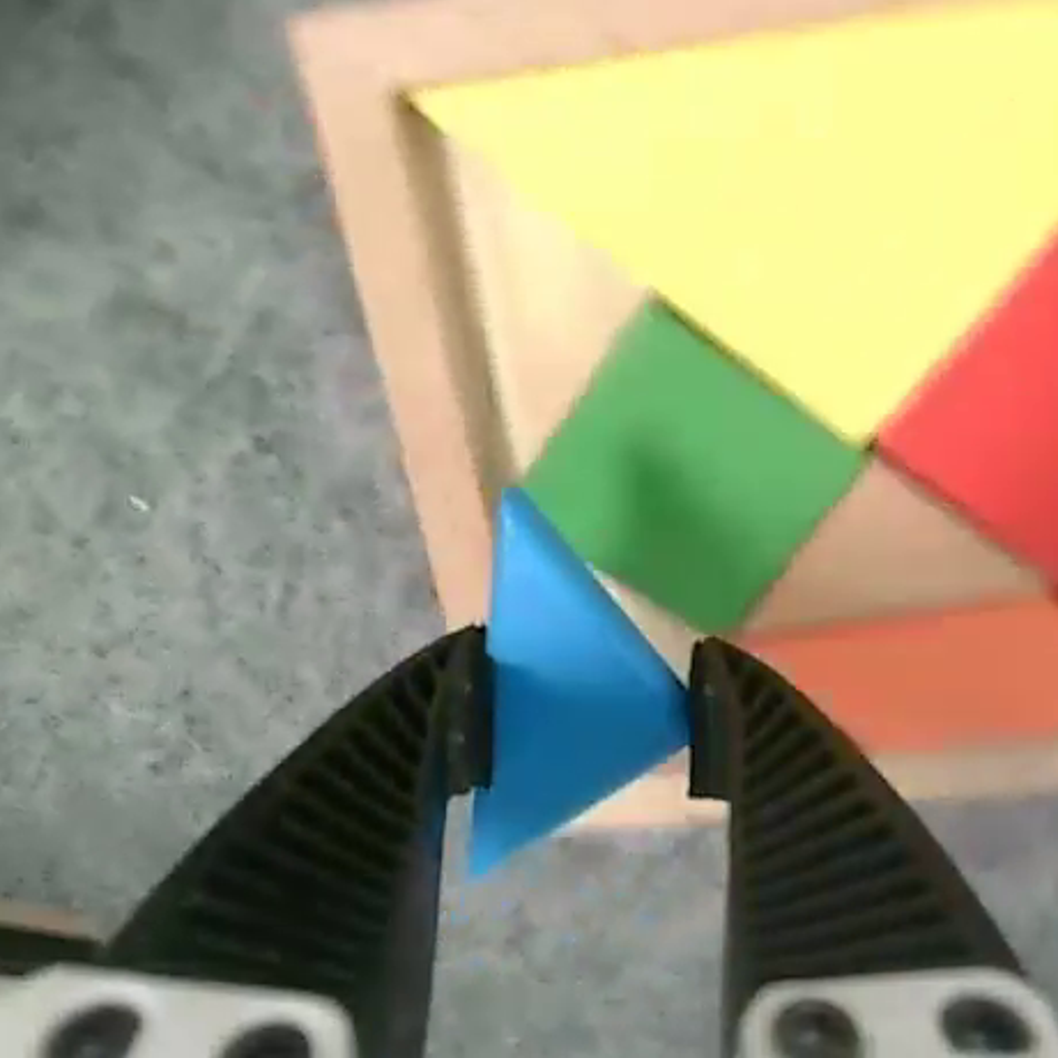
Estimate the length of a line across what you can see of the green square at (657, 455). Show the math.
Actual size ≈ 3.8 cm
Opposite edges: (577, 398), (794, 554)
Apparent size = √((794 − 577)² + (554 − 398)²) = 267 px
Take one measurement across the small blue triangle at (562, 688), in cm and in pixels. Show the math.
Actual size ≈ 2.2 cm
Opposite edges: (493, 682), (685, 699)
Apparent size = √((685 − 493)² + (699 − 682)²) = 193 px
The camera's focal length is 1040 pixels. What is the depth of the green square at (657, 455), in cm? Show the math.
Depth = focal length × actual size ÷ apparent size = 1040 × 3.8 ÷ 267 = 14.8 cm
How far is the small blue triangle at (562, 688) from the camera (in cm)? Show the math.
Depth = focal length × actual size ÷ apparent size = 1040 × 2.2 ÷ 193 = 11.9 cm
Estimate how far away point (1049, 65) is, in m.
0.12
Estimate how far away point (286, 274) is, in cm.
14.0
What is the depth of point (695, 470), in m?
0.14
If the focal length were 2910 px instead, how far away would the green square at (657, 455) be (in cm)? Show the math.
Depth = focal length × actual size ÷ apparent size = 2910 × 3.8 ÷ 267 = 41.4 cm
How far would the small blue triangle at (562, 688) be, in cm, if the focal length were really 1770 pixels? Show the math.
Depth = focal length × actual size ÷ apparent size = 1770 × 2.2 ÷ 193 = 20.2 cm
